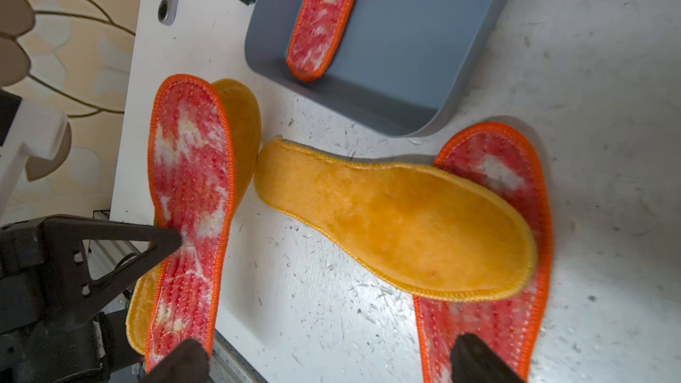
Query: how much left or right till im lined up with the yellow-side-up insole at (431, 232)
Result: right: 6.6 cm
Query: What move in the plane perpendicular to the gripper's axis makes the tool tip face the red insole at (489, 155) head-on?
Result: right: 9.7 cm / up: 2.7 cm
Query: how far forward along the tool axis is the red insole at (489, 155) relative to the finger tips
Result: 10.1 cm
Query: How far ahead of the fingertips is the yellow-side-up insole at (431, 232), measured along the gripper's pointing direction?
Result: 9.1 cm
